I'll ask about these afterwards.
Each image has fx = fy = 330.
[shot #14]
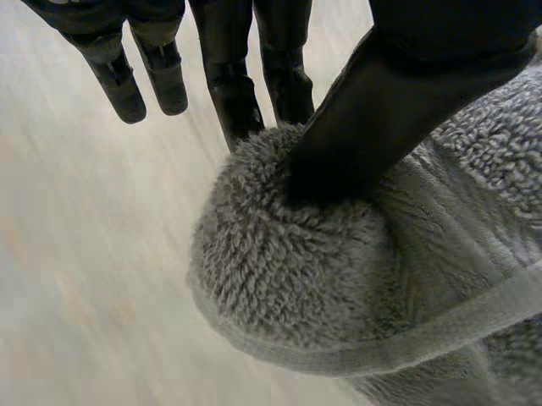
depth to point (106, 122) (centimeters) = 57.2
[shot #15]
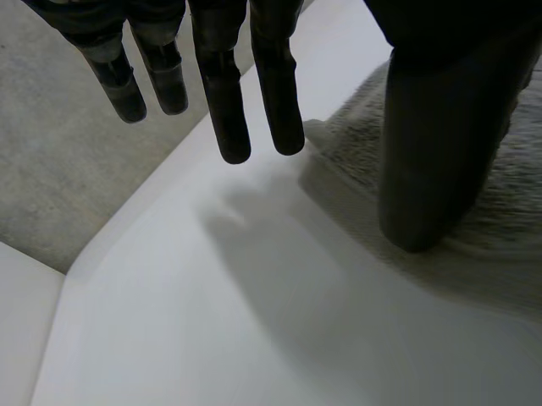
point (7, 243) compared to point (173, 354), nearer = point (173, 354)
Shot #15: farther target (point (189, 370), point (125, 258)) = point (125, 258)
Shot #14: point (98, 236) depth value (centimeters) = 53.3
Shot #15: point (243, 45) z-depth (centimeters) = 48.4
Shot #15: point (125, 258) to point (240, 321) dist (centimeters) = 18.8
